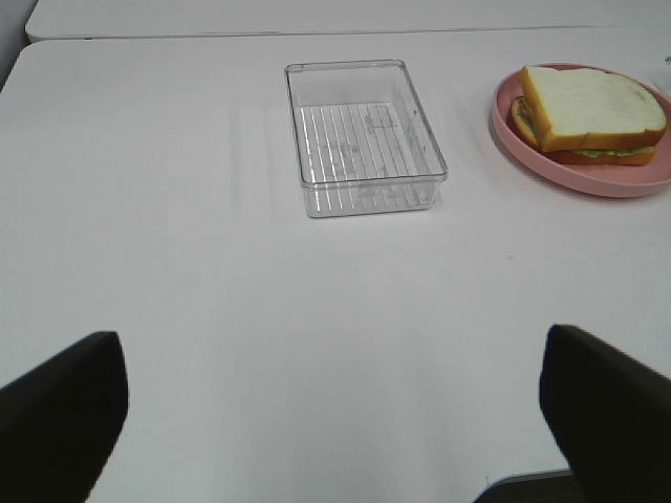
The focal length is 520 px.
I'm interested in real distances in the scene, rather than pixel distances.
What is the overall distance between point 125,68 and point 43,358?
0.38 m

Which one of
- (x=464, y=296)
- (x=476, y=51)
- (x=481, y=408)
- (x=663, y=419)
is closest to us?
(x=663, y=419)

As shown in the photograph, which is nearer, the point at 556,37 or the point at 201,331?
the point at 201,331

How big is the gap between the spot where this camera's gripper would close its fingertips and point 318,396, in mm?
263

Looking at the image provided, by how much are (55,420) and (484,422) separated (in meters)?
0.33

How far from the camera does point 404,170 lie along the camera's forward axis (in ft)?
1.74

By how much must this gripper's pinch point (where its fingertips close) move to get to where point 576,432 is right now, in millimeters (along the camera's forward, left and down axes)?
(-13, -50, 10)

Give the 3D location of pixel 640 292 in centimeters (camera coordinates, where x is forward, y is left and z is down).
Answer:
(44.0, -25.8, 5.4)

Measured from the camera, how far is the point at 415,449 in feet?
1.14

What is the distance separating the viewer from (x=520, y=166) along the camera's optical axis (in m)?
0.54

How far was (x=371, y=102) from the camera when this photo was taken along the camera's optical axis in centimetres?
60.6

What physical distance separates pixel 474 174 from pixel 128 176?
1.132 ft

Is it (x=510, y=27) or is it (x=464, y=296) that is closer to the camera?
(x=464, y=296)

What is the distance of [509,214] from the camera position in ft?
1.63

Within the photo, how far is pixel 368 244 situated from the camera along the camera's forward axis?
464 mm

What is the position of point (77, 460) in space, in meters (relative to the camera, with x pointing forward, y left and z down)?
(0.099, 0.049, 0.044)

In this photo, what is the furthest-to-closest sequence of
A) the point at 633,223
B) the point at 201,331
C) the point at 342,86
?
the point at 342,86
the point at 633,223
the point at 201,331

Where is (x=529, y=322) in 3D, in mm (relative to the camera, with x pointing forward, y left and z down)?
(416, -157, 75)

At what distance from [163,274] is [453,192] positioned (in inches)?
11.11

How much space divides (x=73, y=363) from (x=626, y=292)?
0.45 metres

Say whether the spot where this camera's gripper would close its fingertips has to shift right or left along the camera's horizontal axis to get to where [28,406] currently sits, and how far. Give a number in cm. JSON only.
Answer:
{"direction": "left", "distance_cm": 4.9}

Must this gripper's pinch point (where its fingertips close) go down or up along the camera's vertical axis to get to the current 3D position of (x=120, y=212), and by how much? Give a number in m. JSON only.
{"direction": "up", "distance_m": 0.047}

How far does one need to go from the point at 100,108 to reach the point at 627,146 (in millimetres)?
557

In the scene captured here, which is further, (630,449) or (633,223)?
(633,223)

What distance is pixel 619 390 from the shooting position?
3.67 inches

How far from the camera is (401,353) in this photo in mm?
394

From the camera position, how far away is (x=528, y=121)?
0.56 metres
